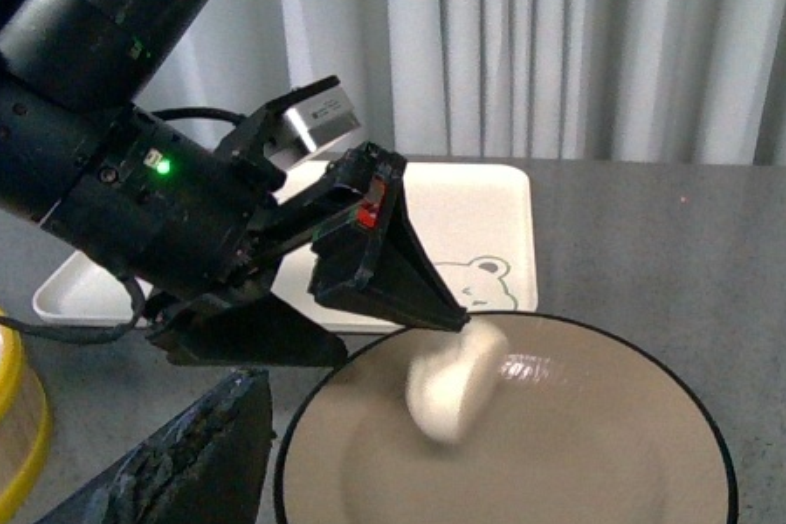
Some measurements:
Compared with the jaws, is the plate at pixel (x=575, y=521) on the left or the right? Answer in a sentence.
To center on the plate at pixel (x=575, y=521), the arm must translate right.
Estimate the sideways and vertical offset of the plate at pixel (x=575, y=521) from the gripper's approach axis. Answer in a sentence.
The alignment correction needed for the plate at pixel (x=575, y=521) in gripper coordinates is 3.8 centimetres to the right and 22.5 centimetres down.
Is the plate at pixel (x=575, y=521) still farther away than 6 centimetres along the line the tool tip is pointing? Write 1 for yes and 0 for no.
1
